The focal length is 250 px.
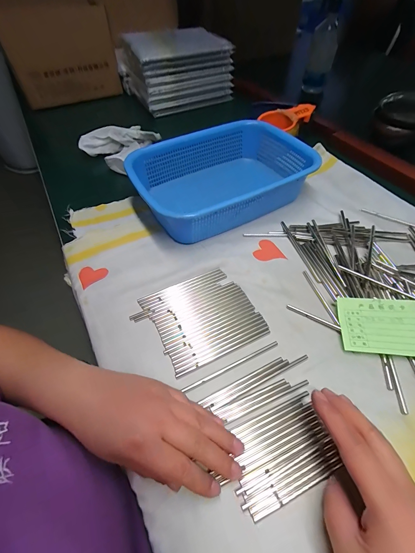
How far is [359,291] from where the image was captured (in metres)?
0.33

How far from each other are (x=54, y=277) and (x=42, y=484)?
1659 mm

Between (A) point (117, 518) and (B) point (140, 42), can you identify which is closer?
(A) point (117, 518)

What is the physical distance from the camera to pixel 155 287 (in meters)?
0.34

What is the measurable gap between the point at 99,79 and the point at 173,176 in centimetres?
55.7

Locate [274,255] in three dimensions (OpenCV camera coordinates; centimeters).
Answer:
(9.9, -3.1, 37.2)

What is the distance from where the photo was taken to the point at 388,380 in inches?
10.40

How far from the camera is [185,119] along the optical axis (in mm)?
722

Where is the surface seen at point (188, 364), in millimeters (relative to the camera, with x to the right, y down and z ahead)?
(-22, 98, 279)

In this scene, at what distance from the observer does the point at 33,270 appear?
147.3cm

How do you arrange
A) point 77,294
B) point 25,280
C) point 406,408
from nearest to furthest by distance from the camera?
point 406,408
point 77,294
point 25,280

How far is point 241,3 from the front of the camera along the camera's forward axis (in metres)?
0.84

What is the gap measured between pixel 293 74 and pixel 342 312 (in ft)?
3.69

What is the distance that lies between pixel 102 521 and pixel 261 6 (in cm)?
134.2

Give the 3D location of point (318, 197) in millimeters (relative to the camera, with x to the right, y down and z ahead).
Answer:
(197, -139, 444)

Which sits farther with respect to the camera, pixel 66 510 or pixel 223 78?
pixel 223 78

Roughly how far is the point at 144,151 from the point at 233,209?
19.9cm

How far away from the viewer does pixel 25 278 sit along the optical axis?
58.97 inches

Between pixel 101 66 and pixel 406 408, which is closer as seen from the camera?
pixel 406 408

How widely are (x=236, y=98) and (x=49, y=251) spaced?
128.7cm

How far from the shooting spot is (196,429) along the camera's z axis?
208mm

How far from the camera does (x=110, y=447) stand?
0.628ft

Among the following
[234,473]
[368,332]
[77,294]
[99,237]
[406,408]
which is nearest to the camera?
[234,473]
